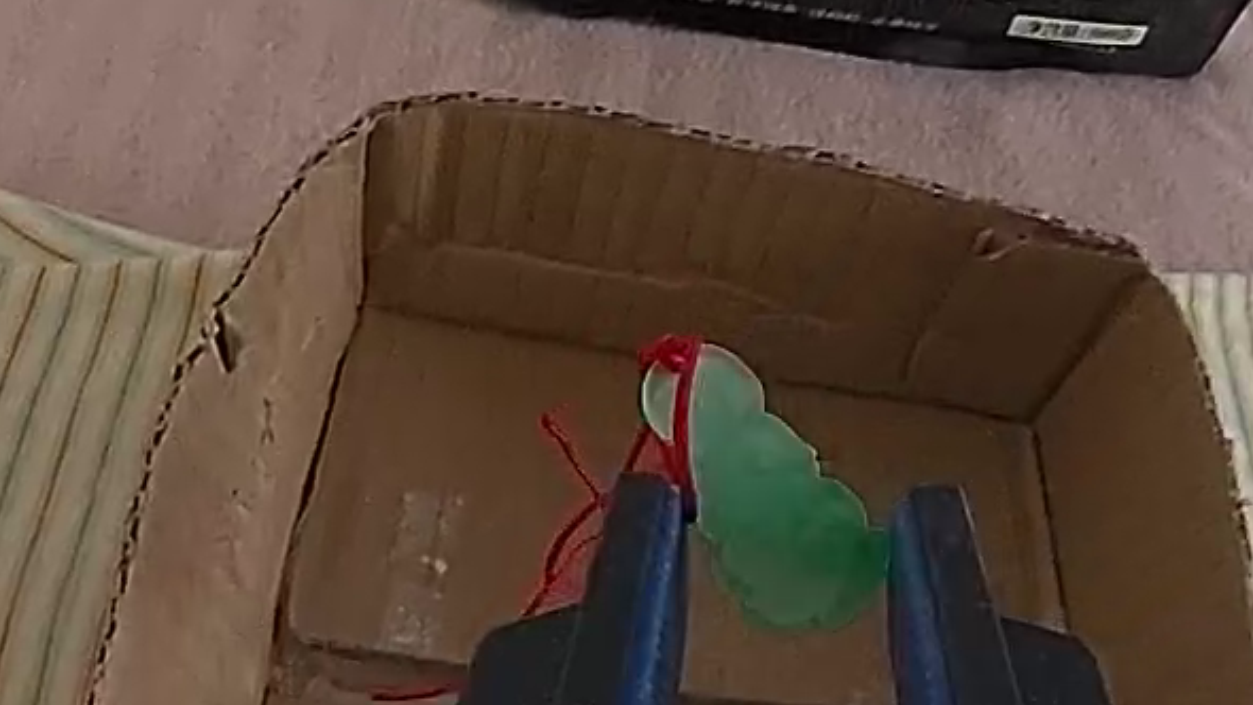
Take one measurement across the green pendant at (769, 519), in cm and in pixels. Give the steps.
Real size ≈ 3.3 cm
Edge pixels: (642, 369), (855, 621)
Apparent size = √((855 − 642)² + (621 − 369)²) = 330 px
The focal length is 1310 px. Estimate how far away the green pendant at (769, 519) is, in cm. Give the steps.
Depth = focal length × real size / apparent size = 1310 × 3.3 / 330 = 13.1 cm
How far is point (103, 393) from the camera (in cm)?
23.9
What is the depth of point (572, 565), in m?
0.24
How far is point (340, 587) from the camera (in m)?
0.23
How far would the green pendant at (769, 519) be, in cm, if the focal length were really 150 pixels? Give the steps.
Depth = focal length × real size / apparent size = 150 × 3.3 / 330 = 1.5 cm
